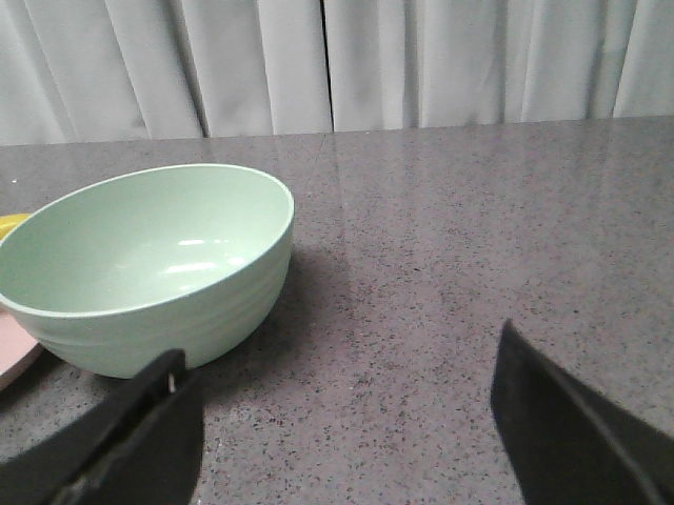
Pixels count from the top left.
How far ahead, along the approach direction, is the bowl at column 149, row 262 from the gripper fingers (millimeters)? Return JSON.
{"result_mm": 308}
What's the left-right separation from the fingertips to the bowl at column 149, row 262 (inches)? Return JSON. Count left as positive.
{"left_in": 6.4}
